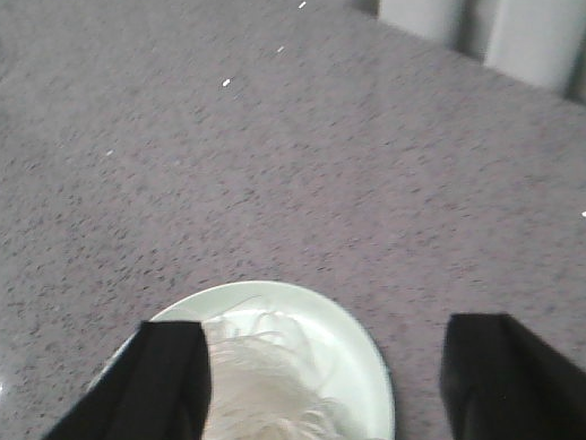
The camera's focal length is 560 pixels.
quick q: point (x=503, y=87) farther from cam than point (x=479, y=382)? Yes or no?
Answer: yes
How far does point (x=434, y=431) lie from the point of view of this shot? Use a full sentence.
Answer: The range from the camera to point (x=434, y=431) is 31.7 cm.
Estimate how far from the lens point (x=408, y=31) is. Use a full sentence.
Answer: From the lens, point (x=408, y=31) is about 56.8 cm away.
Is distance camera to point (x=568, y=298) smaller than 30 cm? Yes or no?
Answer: no
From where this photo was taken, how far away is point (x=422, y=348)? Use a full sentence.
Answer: The range from the camera to point (x=422, y=348) is 35.0 cm.
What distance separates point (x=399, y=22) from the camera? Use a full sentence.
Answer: Looking through the camera, point (x=399, y=22) is about 57.2 cm away.
